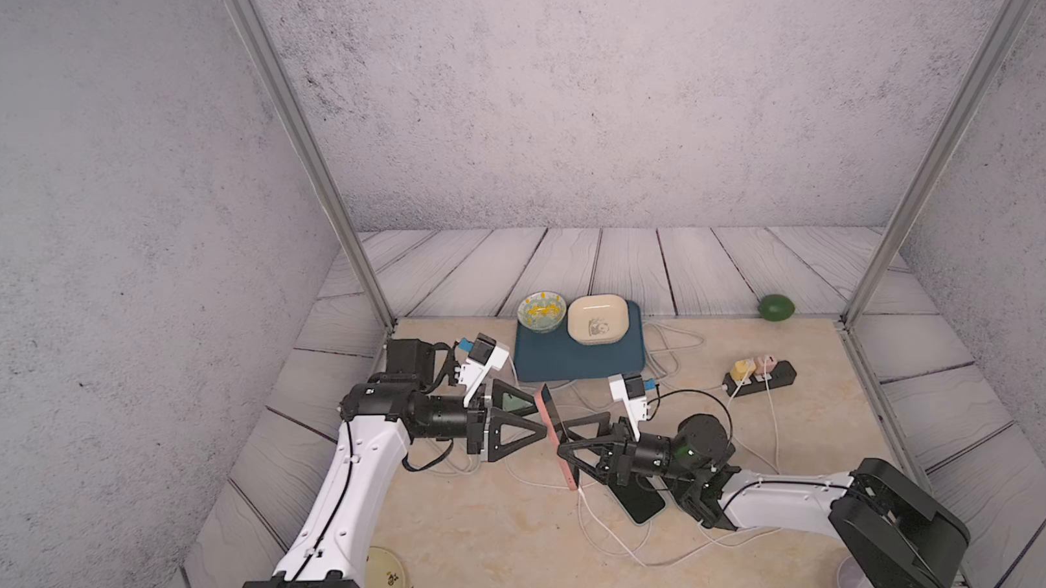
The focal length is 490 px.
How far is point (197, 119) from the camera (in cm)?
67.7
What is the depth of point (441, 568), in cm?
84.5
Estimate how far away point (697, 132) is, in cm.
92.1
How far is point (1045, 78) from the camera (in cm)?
72.9
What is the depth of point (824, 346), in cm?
119.2
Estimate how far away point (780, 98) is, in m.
0.878
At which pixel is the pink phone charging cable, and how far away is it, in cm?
(719, 546), 86.5 cm
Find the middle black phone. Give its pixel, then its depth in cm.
(635, 495), 90.6 cm
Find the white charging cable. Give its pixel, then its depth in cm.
(638, 538), 87.9 cm
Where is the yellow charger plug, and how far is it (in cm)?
(741, 370), 105.2 cm
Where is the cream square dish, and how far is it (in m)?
(591, 320), 1.193 m
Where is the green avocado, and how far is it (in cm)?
(772, 307), 121.0 cm
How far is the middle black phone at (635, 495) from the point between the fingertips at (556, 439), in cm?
29.1
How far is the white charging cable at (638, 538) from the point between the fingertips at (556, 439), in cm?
31.4
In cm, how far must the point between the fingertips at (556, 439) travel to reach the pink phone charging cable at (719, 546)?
39.4
